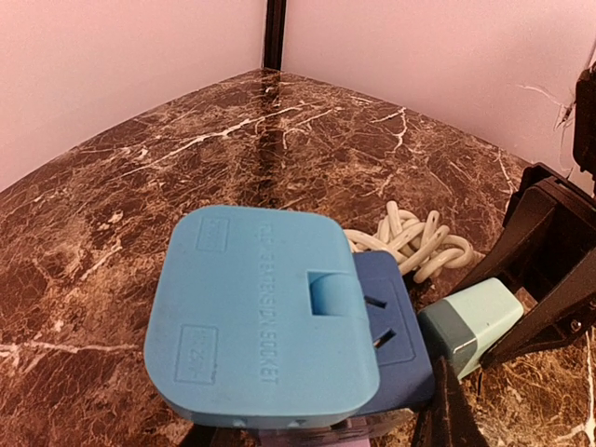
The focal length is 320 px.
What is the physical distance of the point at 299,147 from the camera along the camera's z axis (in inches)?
13.91

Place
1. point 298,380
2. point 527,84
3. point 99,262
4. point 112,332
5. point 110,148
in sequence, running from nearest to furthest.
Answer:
point 298,380, point 112,332, point 99,262, point 110,148, point 527,84

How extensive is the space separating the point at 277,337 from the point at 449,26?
585 millimetres

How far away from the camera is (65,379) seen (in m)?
0.14

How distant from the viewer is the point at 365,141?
0.38m

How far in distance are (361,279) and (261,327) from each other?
0.04m

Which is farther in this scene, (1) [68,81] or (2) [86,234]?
(1) [68,81]

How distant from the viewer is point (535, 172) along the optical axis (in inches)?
5.81

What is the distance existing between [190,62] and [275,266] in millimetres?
510

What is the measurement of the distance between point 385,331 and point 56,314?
0.21 m

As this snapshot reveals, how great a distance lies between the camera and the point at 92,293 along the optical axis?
0.19m

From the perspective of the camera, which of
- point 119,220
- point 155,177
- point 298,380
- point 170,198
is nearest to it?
point 298,380

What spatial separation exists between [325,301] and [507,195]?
0.36 meters

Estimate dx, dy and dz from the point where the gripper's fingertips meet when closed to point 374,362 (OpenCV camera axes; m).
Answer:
(0.018, -0.021, -0.022)

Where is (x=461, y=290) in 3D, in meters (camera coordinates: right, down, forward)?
(0.075, 0.028, 0.124)

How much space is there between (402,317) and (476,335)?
0.04 m

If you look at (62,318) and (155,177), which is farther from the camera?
(155,177)

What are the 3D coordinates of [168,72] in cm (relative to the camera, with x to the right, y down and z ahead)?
(-19.5, -24.3, 44.5)

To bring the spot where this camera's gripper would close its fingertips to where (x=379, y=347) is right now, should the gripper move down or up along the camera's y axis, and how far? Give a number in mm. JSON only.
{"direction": "up", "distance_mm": 18}

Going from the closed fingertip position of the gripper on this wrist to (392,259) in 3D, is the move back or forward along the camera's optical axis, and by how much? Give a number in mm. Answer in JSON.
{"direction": "forward", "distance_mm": 18}

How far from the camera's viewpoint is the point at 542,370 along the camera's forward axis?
167mm

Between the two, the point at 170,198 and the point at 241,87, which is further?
the point at 241,87

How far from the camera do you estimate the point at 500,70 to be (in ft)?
1.38

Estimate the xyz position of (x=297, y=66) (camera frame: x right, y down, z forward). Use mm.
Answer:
(16, -346, 642)

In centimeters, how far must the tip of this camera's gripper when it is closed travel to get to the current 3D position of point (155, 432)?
10.1

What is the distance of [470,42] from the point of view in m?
0.42

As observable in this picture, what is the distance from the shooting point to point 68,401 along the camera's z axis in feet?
0.44
